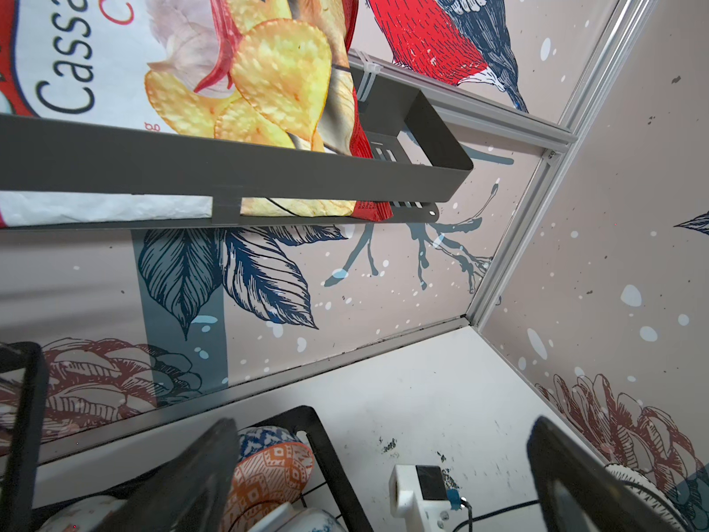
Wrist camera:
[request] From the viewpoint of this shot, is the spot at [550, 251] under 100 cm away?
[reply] Yes.
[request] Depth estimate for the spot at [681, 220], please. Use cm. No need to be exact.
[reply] 41 cm.
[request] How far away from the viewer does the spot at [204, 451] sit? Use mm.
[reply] 84 mm.
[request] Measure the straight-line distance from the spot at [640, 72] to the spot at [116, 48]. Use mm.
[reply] 666 mm.
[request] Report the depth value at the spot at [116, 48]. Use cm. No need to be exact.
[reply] 16 cm.
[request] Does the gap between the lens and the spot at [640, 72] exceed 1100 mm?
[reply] No.
